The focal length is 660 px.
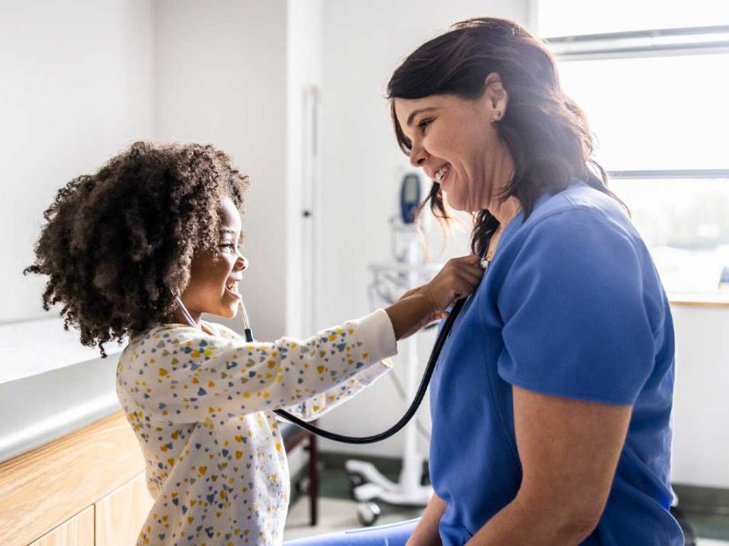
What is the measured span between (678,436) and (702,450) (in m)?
0.11

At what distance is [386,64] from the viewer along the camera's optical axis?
2995mm

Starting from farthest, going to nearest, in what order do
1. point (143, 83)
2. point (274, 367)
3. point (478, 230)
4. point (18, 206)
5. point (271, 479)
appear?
point (143, 83) → point (18, 206) → point (478, 230) → point (271, 479) → point (274, 367)

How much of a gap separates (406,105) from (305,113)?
1828mm

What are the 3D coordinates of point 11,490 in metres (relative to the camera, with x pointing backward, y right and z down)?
(-1.12, -0.60, 0.37)

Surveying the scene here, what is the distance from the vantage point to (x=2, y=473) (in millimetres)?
1160

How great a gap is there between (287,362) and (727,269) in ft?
8.00

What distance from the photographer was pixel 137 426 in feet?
3.10

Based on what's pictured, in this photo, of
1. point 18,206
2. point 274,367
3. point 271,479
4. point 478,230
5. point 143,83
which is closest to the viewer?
point 274,367

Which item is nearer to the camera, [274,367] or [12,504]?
[274,367]

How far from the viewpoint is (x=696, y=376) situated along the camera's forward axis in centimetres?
279

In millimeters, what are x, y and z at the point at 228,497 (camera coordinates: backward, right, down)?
(-946, -195, 321)

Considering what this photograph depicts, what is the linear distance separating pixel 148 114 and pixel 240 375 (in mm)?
2031

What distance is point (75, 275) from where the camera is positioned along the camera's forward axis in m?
0.96

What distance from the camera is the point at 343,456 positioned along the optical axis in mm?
3161

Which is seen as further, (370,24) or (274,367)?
(370,24)

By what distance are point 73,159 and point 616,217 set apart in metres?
1.93

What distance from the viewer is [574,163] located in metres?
0.94

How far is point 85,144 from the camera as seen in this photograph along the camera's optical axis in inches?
89.0

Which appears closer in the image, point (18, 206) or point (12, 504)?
point (12, 504)

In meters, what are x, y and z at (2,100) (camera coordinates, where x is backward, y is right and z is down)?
(-1.91, -1.05, -0.50)

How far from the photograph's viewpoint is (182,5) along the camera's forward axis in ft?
8.50

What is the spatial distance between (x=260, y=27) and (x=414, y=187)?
85 centimetres
